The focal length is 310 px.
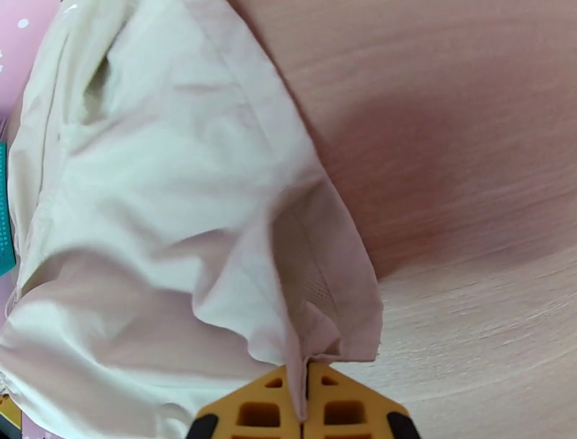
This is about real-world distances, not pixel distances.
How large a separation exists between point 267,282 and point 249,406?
7.0 centimetres

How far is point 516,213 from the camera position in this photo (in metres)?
0.102

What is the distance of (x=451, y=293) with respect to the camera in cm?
11.8

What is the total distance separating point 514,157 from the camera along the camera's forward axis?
99 millimetres

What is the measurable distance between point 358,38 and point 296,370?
0.134m

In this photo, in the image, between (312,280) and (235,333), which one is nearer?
(312,280)

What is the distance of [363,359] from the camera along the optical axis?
0.131 meters

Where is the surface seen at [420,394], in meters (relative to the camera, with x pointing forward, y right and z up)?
(0.128, 0.061, -0.086)

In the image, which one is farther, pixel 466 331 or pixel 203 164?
pixel 203 164

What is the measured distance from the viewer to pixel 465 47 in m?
0.098

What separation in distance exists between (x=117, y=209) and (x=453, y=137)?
0.198 m

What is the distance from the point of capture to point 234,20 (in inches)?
5.15

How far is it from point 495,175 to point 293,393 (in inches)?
4.31

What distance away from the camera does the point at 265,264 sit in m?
0.132

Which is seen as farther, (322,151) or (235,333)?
(235,333)

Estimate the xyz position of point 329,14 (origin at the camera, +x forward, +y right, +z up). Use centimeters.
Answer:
(11.8, 1.4, 10.2)

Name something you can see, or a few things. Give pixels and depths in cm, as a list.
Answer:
- garment (166, 216): 16.2 cm

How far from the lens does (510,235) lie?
104 mm
